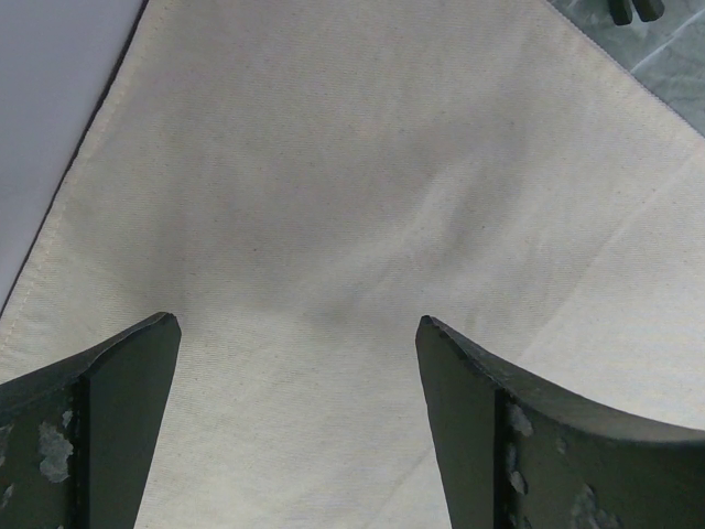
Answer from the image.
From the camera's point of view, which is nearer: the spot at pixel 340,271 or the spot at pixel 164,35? the spot at pixel 164,35
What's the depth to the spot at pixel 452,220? roughly 17.6 centimetres
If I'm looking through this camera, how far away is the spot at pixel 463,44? roughly 15.7 centimetres
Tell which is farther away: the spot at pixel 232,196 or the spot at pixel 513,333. the spot at pixel 513,333
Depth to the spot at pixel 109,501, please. roughly 9.6 centimetres
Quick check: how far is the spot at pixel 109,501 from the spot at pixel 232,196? roughly 9.7 centimetres
